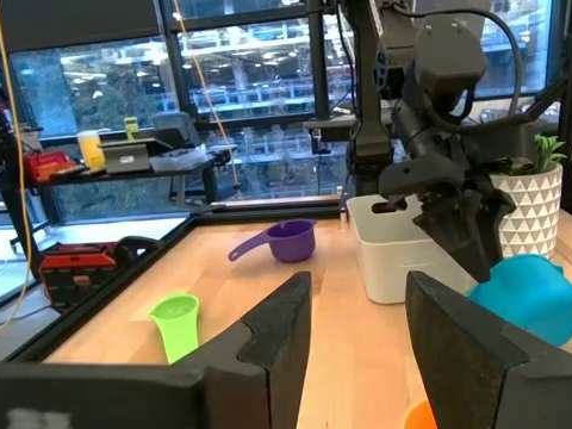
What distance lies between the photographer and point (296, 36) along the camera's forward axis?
317.1cm

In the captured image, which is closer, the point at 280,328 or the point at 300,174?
the point at 280,328

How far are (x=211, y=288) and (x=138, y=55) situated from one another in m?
3.383

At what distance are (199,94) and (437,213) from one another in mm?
3364

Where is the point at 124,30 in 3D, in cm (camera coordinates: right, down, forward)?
(-127.9, -147.0, 320.1)

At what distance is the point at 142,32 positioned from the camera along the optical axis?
3205 millimetres

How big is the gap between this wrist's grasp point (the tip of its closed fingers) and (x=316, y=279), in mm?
435

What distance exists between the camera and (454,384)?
0.236 feet

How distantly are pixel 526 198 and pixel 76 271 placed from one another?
2.414 m

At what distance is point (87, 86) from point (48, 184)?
1.549 m

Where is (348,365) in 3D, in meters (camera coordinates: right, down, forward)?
(0.059, 0.142, 0.358)

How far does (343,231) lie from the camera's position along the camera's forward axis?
0.701 m

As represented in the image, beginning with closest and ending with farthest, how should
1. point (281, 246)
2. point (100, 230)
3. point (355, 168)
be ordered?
point (281, 246), point (355, 168), point (100, 230)

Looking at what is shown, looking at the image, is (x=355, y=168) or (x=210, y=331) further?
(x=355, y=168)

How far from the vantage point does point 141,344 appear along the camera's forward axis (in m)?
0.438

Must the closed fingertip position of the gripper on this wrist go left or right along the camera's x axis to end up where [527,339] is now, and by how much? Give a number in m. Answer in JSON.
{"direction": "right", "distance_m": 0.022}

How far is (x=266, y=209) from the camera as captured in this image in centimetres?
84.5

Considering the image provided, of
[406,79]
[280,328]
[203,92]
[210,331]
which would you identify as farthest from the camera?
[203,92]

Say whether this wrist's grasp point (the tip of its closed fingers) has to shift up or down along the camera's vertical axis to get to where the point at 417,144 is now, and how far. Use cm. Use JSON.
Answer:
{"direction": "up", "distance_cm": 8.9}

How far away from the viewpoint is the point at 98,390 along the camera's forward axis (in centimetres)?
3.7

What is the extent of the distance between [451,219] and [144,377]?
0.337 metres

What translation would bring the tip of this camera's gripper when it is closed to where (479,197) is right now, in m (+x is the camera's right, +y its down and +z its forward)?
(0.151, -0.036, 0.218)

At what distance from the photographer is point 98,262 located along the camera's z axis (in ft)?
7.415

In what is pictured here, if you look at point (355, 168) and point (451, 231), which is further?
point (355, 168)

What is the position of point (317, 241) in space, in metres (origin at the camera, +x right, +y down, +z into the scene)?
(0.056, 0.047, 0.671)

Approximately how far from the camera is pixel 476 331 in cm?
6.6

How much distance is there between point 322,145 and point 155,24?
2613 mm
